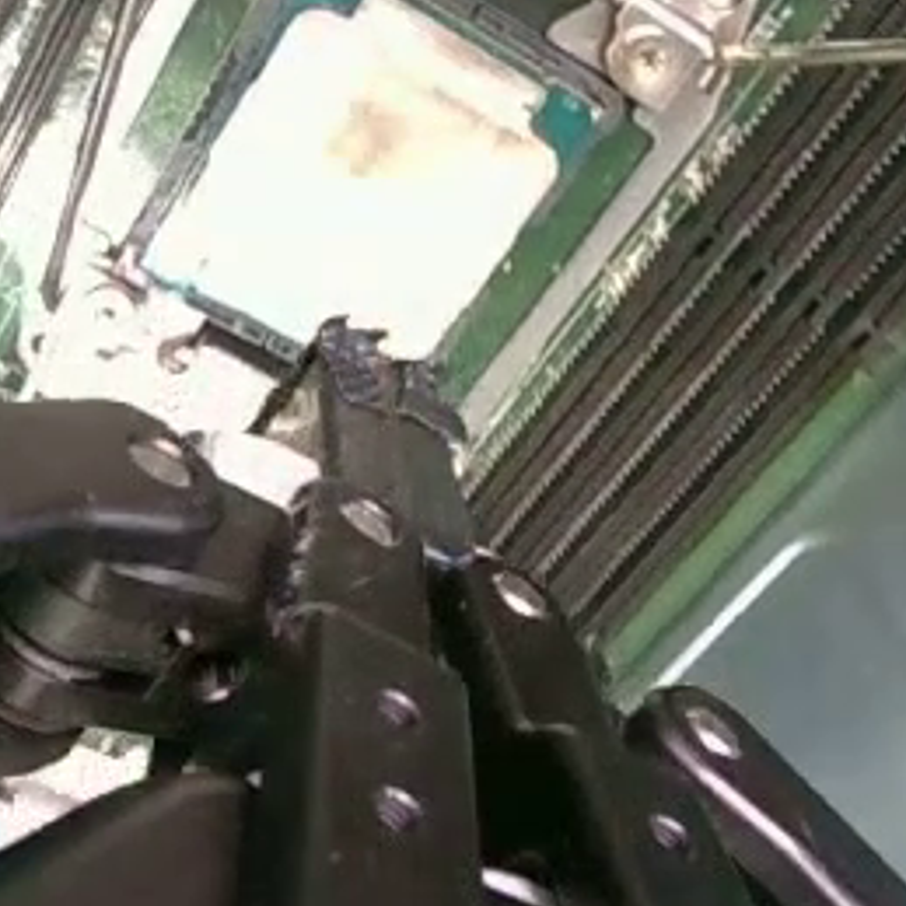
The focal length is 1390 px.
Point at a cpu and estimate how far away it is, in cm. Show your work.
Location: (355, 166)
Edges: (272, 330), (464, 41)
Size in the image = √((464 − 272)² + (330 − 41)²) = 347 px
True size ≈ 4.8 cm
Depth = focal length × true size ÷ size in the image = 1390 × 4.8 ÷ 347 = 19.2 cm
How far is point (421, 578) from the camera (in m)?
0.122
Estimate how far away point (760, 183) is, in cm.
19.8
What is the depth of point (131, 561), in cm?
11.0
